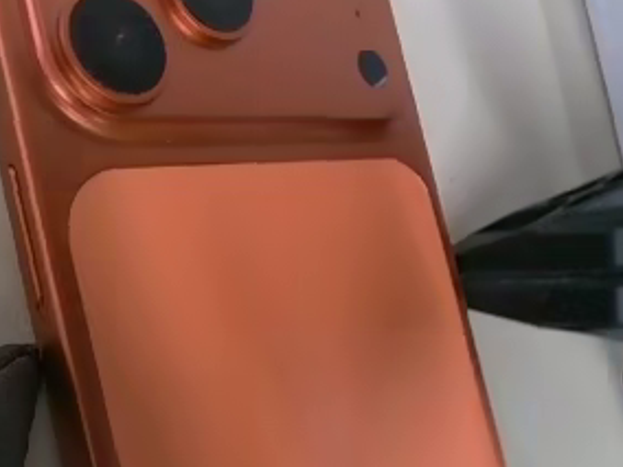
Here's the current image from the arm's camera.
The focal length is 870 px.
Work out how far the spot at pixel (71, 143) is from the camera's viewpoint. I need it in millimetres.

100

farther from camera: the spot at pixel (374, 134) or the spot at pixel (99, 246)?

spot at pixel (374, 134)

How far apart, point to point, are the spot at pixel (374, 134) and the spot at pixel (218, 99) in millimetres?

30

how far away is the spot at pixel (479, 448) from the camera in this shot
I need it in millimetres.

133

